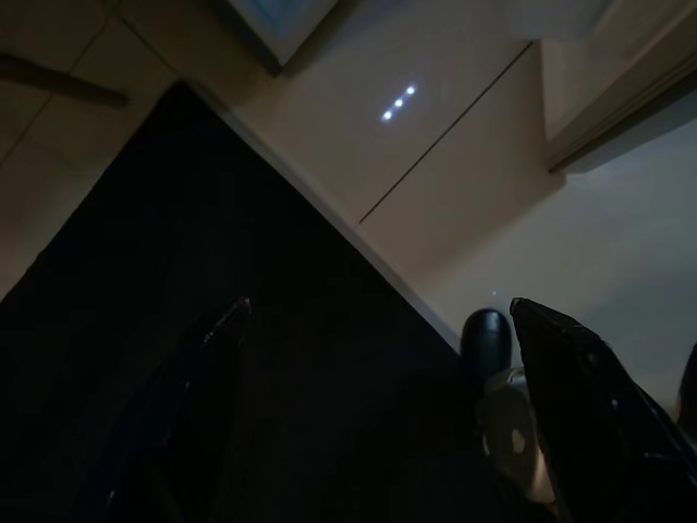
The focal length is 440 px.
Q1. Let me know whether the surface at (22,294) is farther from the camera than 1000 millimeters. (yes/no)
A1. No

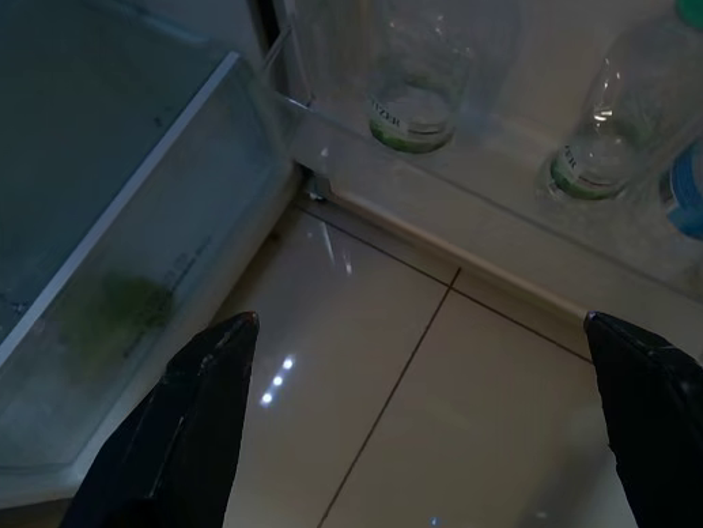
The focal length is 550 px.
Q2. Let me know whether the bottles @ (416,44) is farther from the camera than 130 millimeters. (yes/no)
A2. Yes

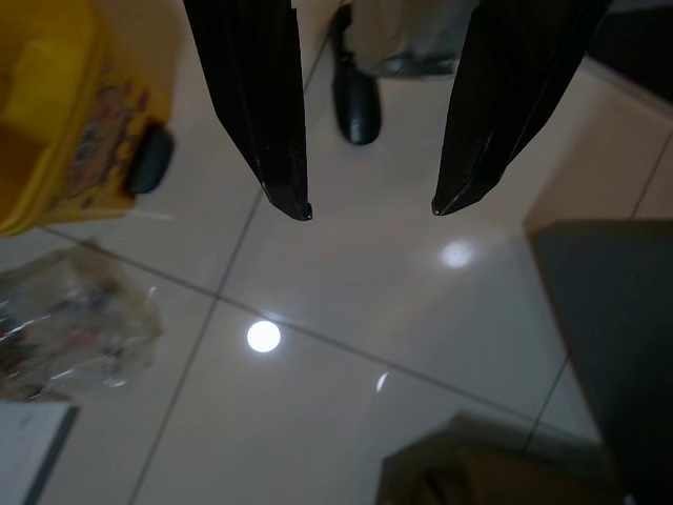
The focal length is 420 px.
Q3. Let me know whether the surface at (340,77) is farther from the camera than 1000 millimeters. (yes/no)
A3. No

